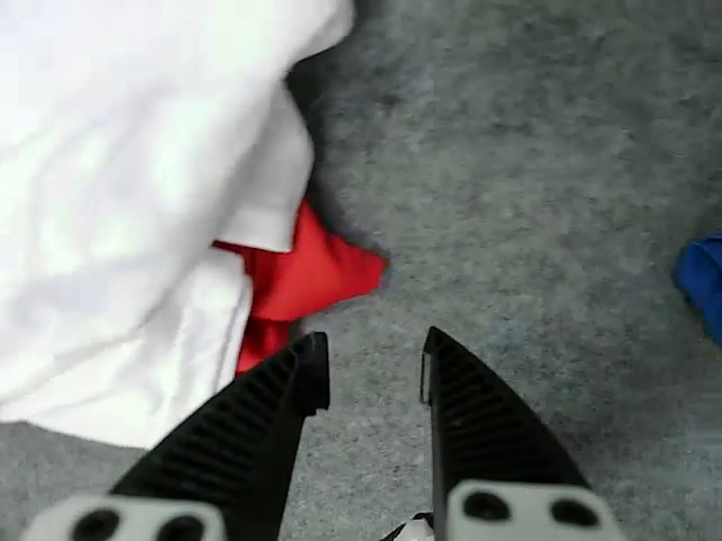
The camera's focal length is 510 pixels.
**Question:** Is the red shirt at (310, 276) less than 33cm away from where the picture was taken?
**Answer:** Yes.

**Question:** How far off is the point at (527, 160) from whoever took this picture (centimetres)?
**Answer:** 22.3cm.

**Question:** distance camera the point at (271, 390)
In centimetres, please.
**Answer:** 10.9cm.

**Question:** Camera-to-blue shirt at (705, 282) range (centimetres)?
**Answer:** 23.2cm.

**Question:** Is the point at (402, 109) nearer the camera than the point at (426, 409) is?
**Answer:** Yes.

